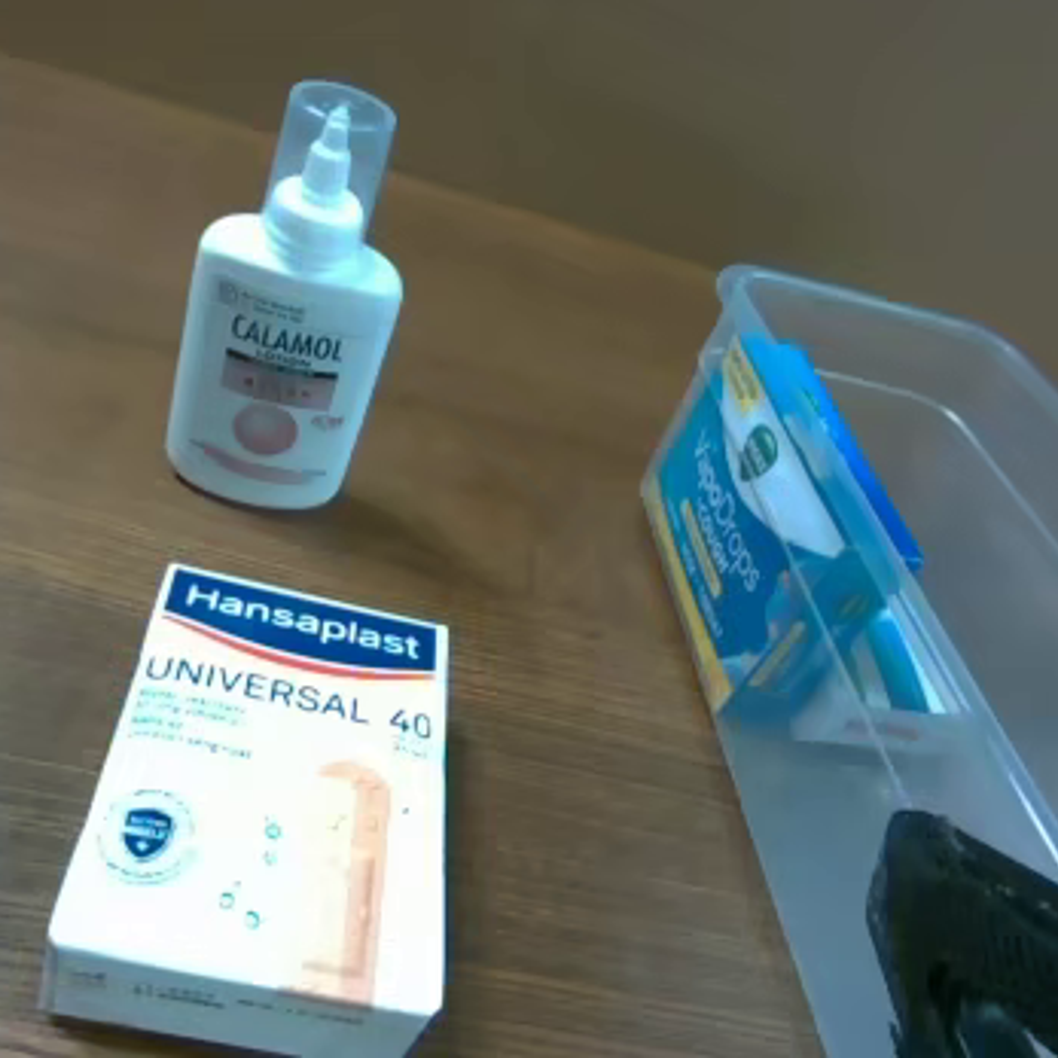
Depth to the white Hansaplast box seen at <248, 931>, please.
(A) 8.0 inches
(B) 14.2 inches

A

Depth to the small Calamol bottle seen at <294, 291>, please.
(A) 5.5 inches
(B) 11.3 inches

B

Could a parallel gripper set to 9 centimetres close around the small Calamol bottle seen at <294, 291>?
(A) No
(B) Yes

B

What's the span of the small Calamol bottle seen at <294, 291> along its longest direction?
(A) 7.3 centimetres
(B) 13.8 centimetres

B

